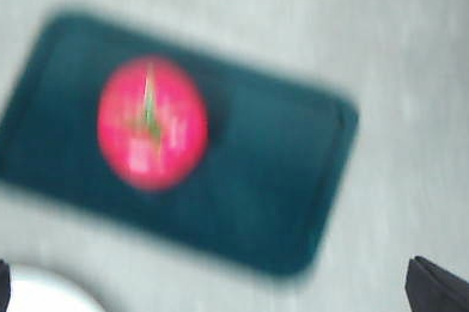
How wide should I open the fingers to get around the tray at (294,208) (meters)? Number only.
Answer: 0.150
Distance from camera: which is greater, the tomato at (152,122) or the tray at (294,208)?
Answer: tray
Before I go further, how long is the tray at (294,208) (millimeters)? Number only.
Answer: 263
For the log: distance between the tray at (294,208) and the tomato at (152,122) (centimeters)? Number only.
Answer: 13.4
